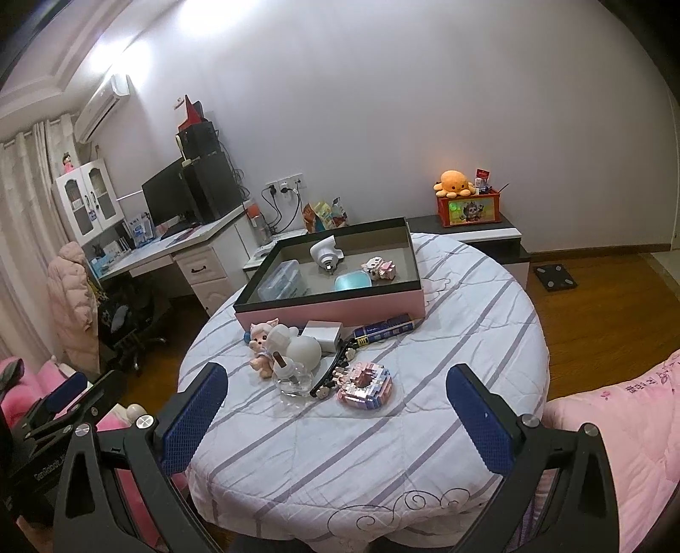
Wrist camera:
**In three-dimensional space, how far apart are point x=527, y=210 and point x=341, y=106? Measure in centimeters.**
124.4 centimeters

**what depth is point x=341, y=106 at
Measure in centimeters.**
114.7 centimeters

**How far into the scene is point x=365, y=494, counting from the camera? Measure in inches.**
6.8 inches

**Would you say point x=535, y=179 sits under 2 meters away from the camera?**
yes

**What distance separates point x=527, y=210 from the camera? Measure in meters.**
1.229 meters

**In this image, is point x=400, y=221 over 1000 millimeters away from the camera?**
no

